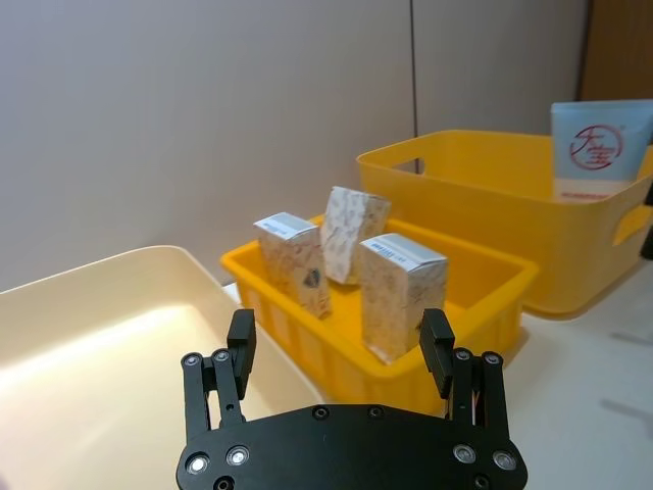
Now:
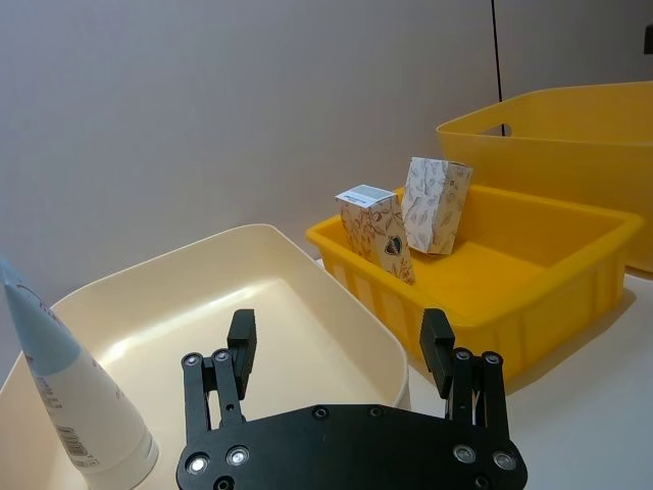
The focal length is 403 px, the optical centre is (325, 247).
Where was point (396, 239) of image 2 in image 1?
[315, 271]
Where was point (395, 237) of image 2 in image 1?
[314, 269]
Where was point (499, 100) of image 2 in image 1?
[414, 132]
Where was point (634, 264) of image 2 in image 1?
[529, 304]
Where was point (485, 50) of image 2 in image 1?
[405, 88]
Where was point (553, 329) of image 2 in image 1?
hidden
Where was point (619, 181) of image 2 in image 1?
[520, 228]
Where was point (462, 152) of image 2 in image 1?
[381, 185]
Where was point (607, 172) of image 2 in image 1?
[510, 219]
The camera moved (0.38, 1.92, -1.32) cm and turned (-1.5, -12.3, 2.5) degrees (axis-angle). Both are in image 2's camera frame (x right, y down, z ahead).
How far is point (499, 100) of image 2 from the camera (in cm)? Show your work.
Same point in image 1: (414, 132)
Lens distortion: small
Corrected for the turn = (414, 132) rotated by (1.5, 12.3, -2.5) degrees = (506, 105)
Disparity in x = 506 - 499 = 7 px, too small to triangulate
Depth by eye ≈ 57.4 cm
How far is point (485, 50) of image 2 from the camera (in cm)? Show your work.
Same point in image 1: (405, 88)
Lens distortion: small
Corrected for the turn = (405, 88) rotated by (1.5, 12.3, -2.5) degrees = (494, 59)
Disparity in x = 494 - 485 = 9 px, too small to triangulate
Depth by eye ≈ 53.9 cm
